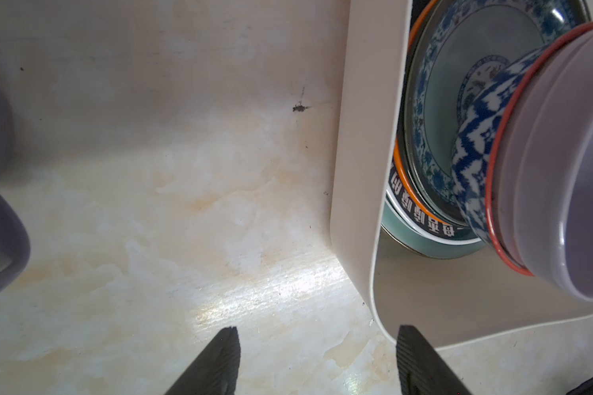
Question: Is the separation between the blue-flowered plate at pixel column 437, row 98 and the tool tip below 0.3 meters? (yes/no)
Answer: yes

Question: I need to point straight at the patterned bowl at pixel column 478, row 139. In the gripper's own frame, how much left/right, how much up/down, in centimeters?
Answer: Move 8.8 centimeters to the right and 5.0 centimeters up.

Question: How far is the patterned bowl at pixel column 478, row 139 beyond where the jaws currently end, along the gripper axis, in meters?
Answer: 0.075 meters along the approach axis.

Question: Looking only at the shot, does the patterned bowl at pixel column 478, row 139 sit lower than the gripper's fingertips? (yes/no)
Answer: No.

